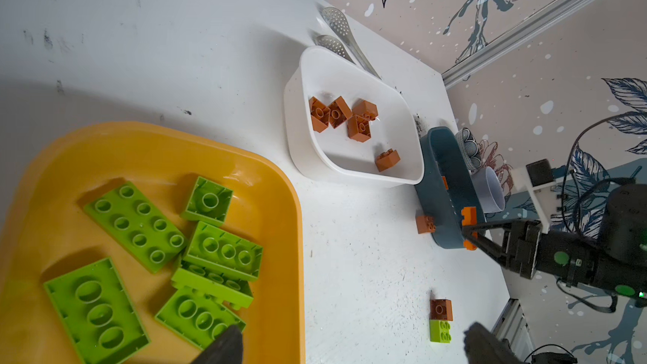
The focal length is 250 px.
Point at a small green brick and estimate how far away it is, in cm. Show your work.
Pixel: (89, 297)
Opposite edges: (76, 270), (121, 362)
Size in pixels = √((121 − 76)² + (362 − 270)²) = 102 px
True size ≈ 6.4 cm
Distance from the camera = focal length × true size / size in pixels = 250 × 6.4 / 102 = 15.7 cm
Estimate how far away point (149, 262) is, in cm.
19.1
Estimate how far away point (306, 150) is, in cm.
28.8
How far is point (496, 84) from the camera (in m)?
0.812
